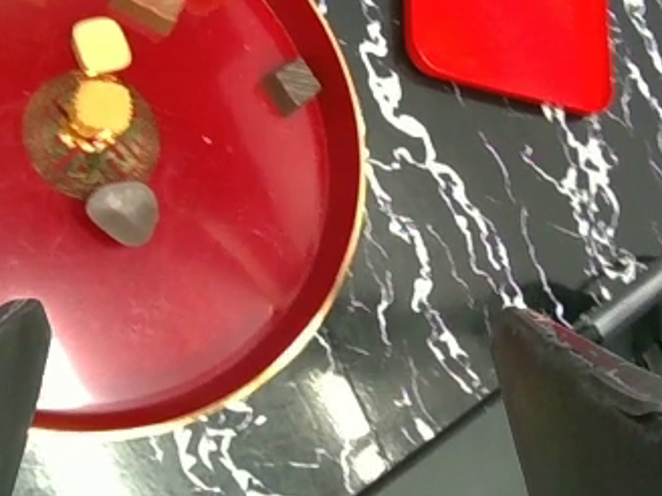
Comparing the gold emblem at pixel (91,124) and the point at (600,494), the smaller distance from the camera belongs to the point at (600,494).
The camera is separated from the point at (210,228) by 42.3 centimetres.
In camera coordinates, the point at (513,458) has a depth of 50.5 centimetres.
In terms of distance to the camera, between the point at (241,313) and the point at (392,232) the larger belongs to the point at (392,232).
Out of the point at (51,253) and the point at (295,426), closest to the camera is the point at (51,253).
